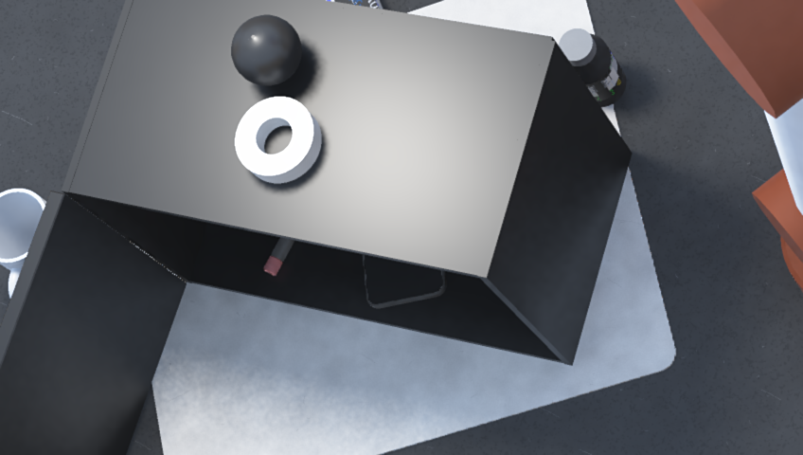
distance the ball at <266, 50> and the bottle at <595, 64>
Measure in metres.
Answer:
around 0.32 meters
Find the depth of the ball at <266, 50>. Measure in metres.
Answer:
around 1.89 meters
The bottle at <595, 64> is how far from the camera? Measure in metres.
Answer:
around 2.06 meters
